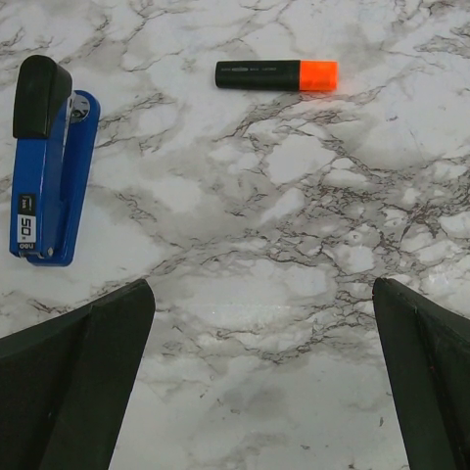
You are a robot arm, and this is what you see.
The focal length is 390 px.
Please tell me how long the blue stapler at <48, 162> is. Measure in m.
0.146 m
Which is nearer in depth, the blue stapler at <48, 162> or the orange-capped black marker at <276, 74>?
the blue stapler
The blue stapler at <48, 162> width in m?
0.054 m
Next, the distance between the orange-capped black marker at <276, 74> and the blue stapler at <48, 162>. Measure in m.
0.190 m
